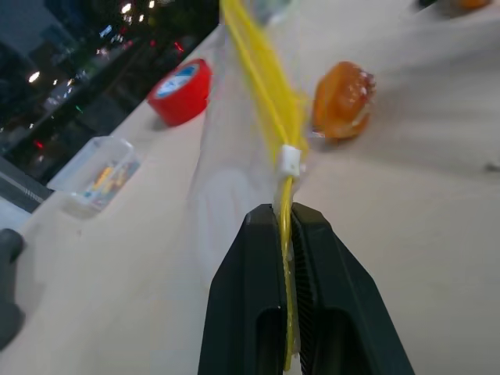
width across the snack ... 2 inches.
